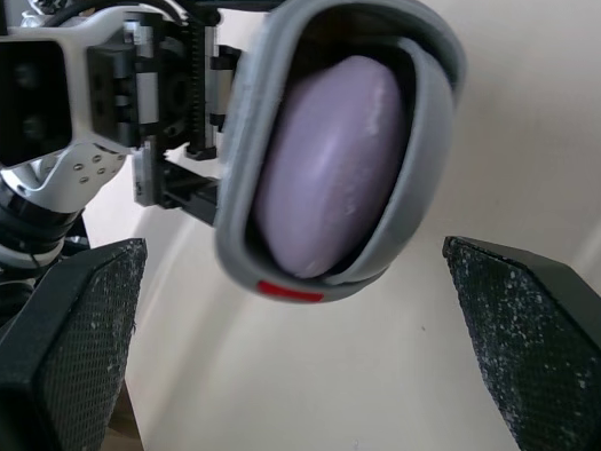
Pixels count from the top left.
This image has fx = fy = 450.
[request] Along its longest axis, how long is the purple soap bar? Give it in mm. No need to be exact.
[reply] 40mm
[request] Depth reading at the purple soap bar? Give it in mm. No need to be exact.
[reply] 72mm
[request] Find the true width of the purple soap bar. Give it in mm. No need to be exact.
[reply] 23mm
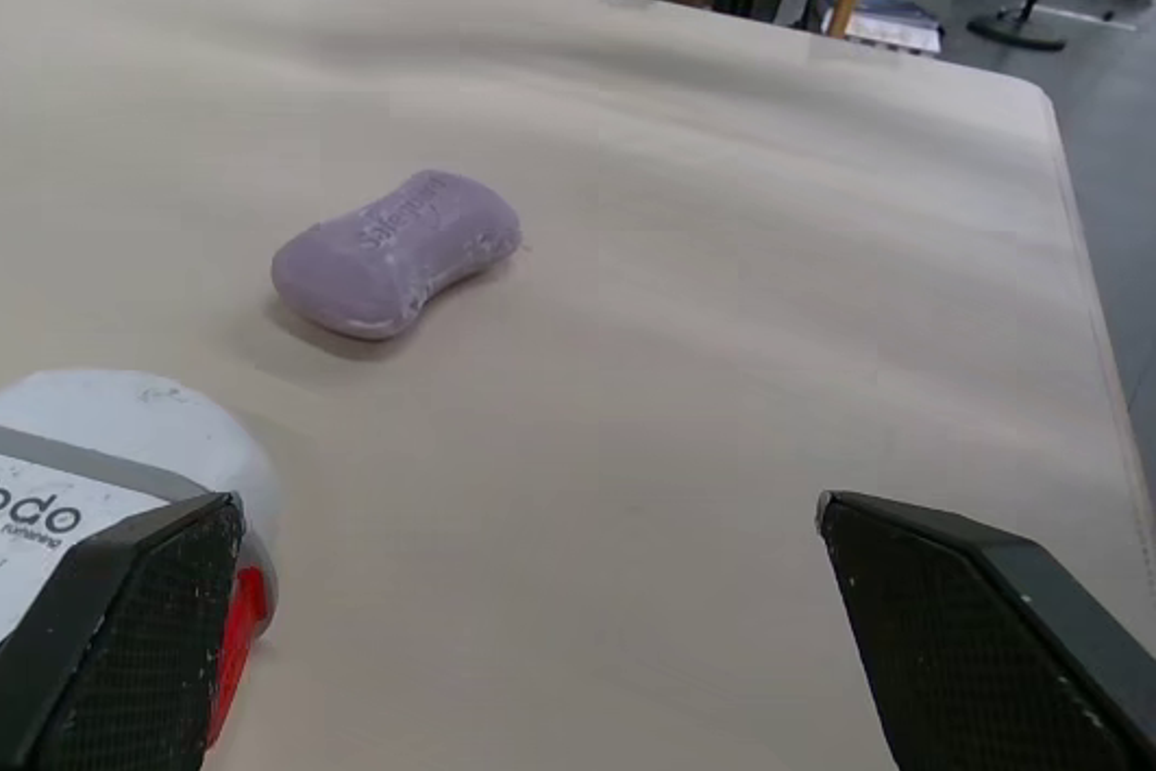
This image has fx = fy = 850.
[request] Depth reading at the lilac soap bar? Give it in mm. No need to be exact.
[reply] 232mm
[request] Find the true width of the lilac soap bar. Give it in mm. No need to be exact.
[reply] 35mm
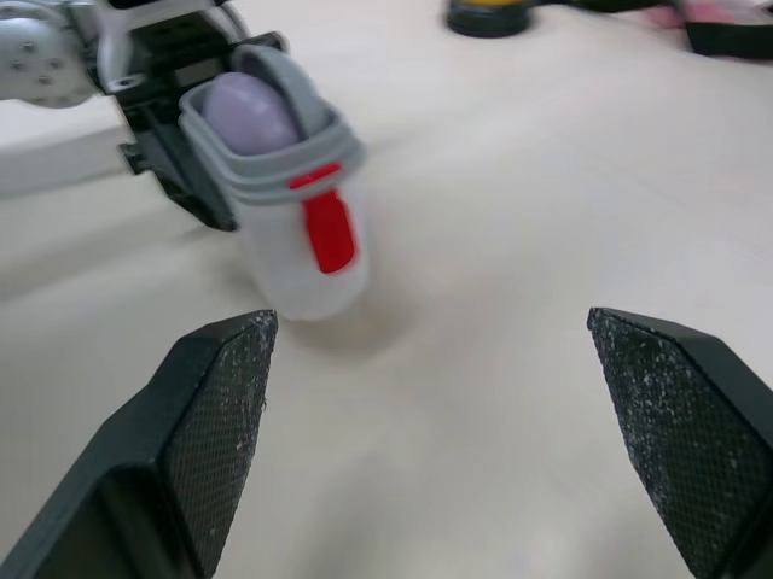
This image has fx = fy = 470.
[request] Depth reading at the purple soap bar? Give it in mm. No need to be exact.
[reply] 155mm
